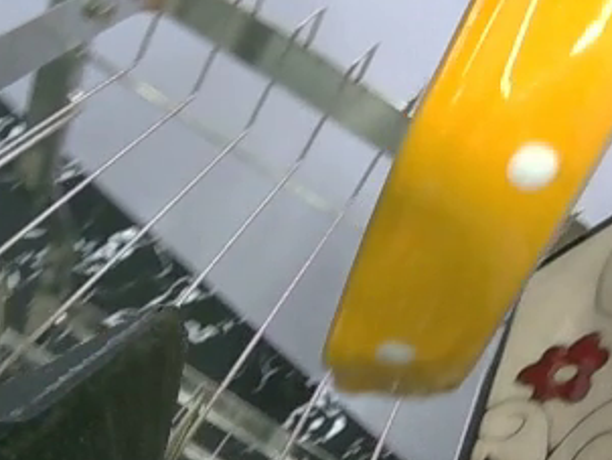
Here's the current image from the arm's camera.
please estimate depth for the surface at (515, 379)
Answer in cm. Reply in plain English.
In camera coordinates, the surface at (515, 379) has a depth of 30.8 centimeters.
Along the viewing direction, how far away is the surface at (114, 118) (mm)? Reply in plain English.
The surface at (114, 118) sits 737 millimeters from the camera.
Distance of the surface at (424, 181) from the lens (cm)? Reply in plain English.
The estimated depth of the surface at (424, 181) from the camera is 11.3 centimeters.
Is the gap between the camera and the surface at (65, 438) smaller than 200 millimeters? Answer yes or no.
yes
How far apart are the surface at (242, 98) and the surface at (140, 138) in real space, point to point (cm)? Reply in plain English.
A string stretched from the surface at (242, 98) to the surface at (140, 138) would measure 13.3 centimeters.
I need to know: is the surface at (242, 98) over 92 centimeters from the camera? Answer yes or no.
no
